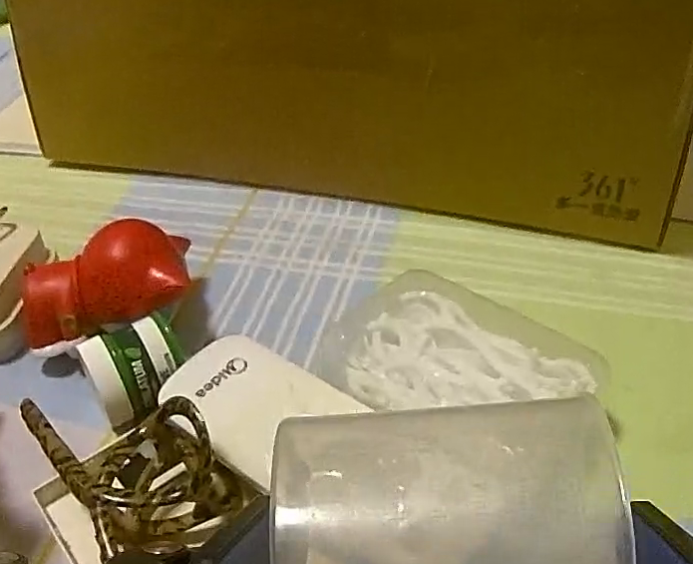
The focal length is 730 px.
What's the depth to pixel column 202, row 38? Roughly 31.9 centimetres from the viewpoint.
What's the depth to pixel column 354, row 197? Roughly 35.3 centimetres from the viewpoint.
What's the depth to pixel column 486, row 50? Roughly 28.2 centimetres from the viewpoint.
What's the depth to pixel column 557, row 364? Roughly 23.2 centimetres from the viewpoint.
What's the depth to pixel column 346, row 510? Roughly 12.8 centimetres from the viewpoint.
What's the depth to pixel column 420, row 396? Roughly 23.3 centimetres from the viewpoint.
